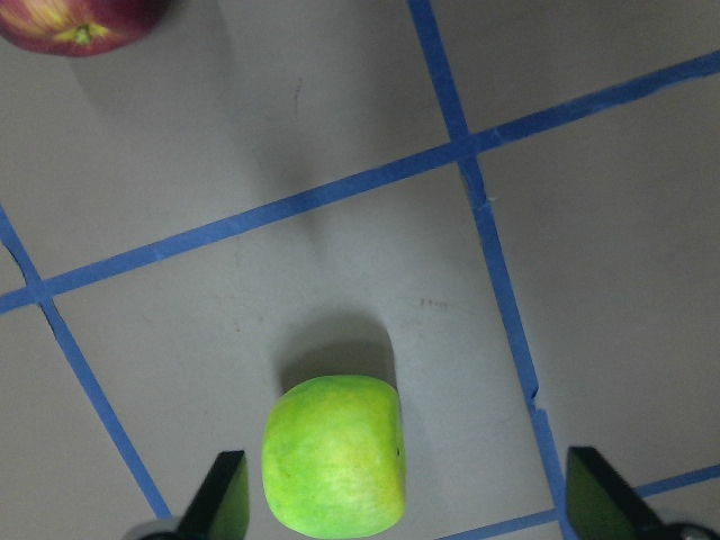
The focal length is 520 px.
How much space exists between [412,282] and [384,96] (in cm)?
9.6

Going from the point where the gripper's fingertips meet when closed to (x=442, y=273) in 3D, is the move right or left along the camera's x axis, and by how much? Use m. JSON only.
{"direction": "right", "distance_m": 0.030}

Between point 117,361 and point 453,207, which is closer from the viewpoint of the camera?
point 453,207

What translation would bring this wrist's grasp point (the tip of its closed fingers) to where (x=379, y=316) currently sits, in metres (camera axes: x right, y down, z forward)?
(-0.003, -0.033, 0.125)

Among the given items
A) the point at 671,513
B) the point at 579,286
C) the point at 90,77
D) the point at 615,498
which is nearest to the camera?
the point at 615,498

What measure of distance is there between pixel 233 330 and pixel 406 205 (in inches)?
4.59

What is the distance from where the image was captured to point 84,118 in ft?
0.826

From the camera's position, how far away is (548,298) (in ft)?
0.927

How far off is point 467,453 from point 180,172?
22.7 centimetres

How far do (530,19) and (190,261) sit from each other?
204 mm

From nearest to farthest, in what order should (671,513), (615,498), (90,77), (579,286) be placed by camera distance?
1. (615,498)
2. (90,77)
3. (579,286)
4. (671,513)

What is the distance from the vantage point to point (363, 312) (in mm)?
285

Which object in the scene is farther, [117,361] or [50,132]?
[117,361]

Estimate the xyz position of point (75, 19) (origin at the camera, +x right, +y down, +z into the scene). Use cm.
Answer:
(-10.5, -9.2, 19.0)

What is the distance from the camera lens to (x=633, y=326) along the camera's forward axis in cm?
28.8

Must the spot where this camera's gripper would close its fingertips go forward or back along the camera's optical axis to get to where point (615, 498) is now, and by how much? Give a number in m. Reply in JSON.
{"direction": "back", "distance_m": 0.044}

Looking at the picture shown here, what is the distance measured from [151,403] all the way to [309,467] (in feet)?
0.397

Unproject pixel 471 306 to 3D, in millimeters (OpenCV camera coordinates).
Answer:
(59, 19, 284)

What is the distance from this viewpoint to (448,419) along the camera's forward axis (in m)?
0.306

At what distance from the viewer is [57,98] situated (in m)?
0.249

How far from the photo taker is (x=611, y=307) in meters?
0.285

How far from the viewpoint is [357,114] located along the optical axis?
253 mm

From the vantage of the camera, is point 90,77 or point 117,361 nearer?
point 90,77

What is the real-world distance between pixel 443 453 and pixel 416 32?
0.765 ft

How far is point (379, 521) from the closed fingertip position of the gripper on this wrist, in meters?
0.092

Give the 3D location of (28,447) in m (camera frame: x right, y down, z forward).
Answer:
(-0.199, 0.105, 0.310)

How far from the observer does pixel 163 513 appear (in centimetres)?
32.5
